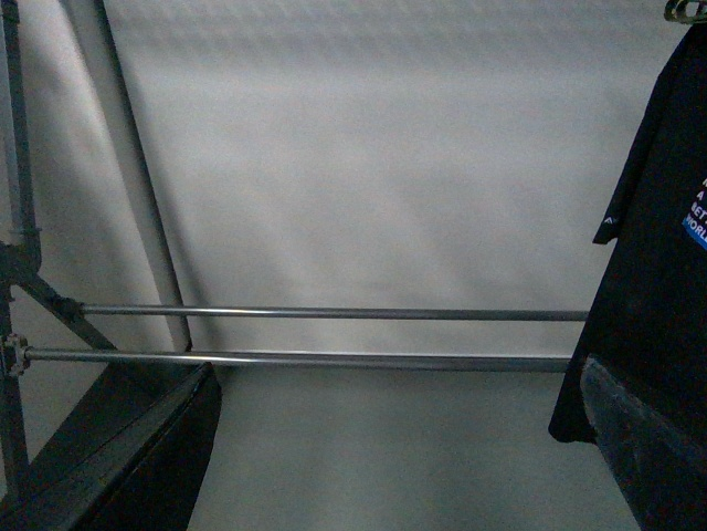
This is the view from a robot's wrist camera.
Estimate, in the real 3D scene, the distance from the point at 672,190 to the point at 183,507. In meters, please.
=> 0.771 meters
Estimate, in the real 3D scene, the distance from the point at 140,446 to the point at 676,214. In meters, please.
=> 0.776 meters
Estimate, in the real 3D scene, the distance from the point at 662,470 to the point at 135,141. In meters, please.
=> 1.320 meters
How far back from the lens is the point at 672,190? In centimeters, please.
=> 64.4 centimeters
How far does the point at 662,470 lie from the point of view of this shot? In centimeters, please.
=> 7.6 centimeters
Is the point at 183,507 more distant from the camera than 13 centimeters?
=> no
